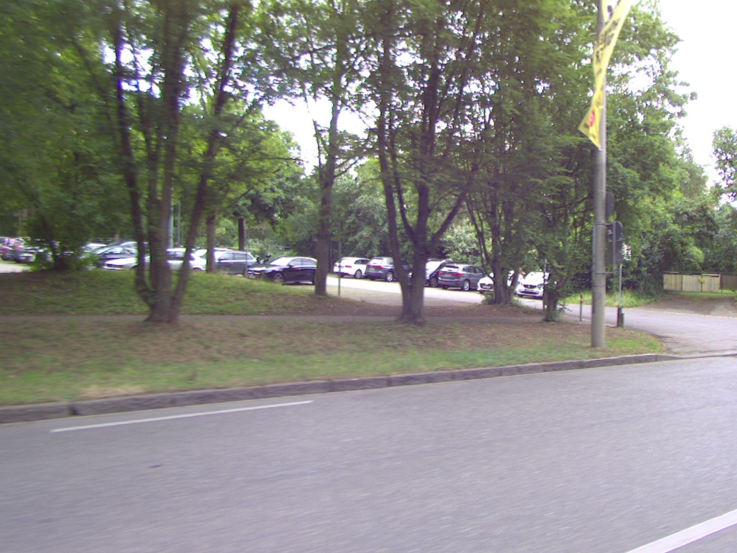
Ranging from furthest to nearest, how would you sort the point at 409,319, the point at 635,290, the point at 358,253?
1. the point at 358,253
2. the point at 635,290
3. the point at 409,319

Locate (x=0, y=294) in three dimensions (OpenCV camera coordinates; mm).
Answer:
(-9718, 474, 15684)

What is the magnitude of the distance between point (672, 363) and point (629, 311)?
13.2m

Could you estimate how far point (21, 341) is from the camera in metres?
9.52

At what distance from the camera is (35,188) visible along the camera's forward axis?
53.2 ft

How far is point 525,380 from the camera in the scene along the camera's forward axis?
8.24 metres

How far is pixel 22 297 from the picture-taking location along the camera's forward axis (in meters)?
15.7

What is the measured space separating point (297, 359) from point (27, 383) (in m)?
3.67

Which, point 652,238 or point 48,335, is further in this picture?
point 652,238

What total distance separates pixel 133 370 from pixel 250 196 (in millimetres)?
44855

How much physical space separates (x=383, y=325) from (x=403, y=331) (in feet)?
2.09

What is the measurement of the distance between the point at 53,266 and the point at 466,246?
25.1 meters

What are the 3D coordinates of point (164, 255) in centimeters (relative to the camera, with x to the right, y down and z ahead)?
(-380, -38, 1072)

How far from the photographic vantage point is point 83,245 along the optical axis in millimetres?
19979

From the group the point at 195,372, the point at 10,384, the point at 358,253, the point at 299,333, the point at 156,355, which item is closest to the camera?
the point at 10,384

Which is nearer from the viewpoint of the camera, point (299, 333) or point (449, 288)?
point (299, 333)

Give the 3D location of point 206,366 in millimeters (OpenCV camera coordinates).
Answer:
(-2483, 1351, 8755)

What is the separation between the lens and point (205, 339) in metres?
10.2

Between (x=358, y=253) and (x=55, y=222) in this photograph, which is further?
(x=358, y=253)

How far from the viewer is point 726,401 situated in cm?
637

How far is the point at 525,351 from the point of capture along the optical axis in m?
10.3

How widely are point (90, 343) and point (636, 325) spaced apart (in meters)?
15.3

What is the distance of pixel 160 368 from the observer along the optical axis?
861cm
